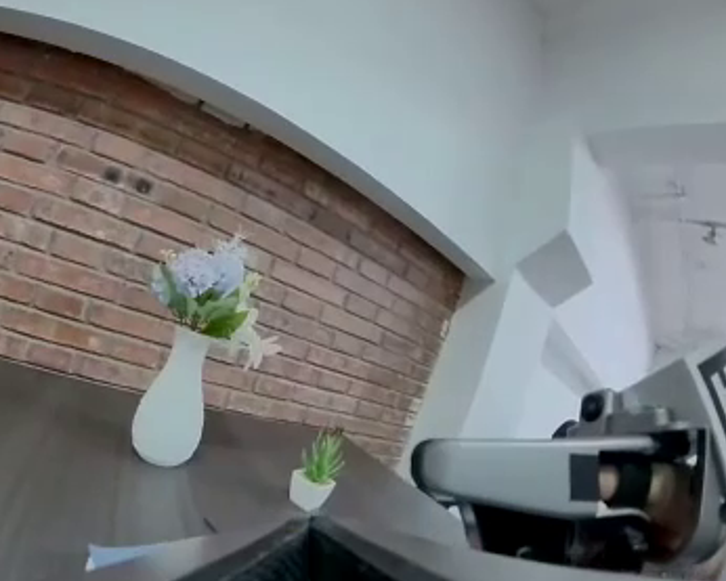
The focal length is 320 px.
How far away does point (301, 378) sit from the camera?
32.63 inches

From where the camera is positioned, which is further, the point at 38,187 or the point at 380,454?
the point at 380,454

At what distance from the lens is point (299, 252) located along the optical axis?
822 mm

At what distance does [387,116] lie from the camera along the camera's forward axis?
817 mm

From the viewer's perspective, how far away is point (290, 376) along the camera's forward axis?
80.9 centimetres

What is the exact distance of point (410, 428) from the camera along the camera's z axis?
1109 millimetres

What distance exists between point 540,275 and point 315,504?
3.681 ft

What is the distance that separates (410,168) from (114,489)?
0.92 m

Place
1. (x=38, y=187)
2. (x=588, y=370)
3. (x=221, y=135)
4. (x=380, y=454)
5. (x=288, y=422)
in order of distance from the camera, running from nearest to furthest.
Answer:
(x=38, y=187) < (x=221, y=135) < (x=288, y=422) < (x=380, y=454) < (x=588, y=370)

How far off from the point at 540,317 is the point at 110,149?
1471mm

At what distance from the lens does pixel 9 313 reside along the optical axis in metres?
0.41

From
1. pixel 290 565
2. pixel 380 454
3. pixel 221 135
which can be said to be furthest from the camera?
pixel 380 454

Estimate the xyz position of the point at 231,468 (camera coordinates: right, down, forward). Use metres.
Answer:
(-0.205, 0.280, 0.418)

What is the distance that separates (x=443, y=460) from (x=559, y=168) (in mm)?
1296

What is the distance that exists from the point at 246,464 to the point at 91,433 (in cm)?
26.2

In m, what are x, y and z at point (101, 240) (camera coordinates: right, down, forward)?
(-0.532, -0.135, 0.537)

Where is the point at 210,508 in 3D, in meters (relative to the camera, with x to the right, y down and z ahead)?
(-0.182, 0.263, 0.295)

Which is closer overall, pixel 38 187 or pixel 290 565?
pixel 290 565

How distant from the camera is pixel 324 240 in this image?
868 millimetres

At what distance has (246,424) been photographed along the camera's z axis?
0.66 metres

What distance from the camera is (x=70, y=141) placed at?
490mm

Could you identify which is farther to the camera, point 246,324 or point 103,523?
point 246,324

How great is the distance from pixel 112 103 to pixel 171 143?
0.16 metres
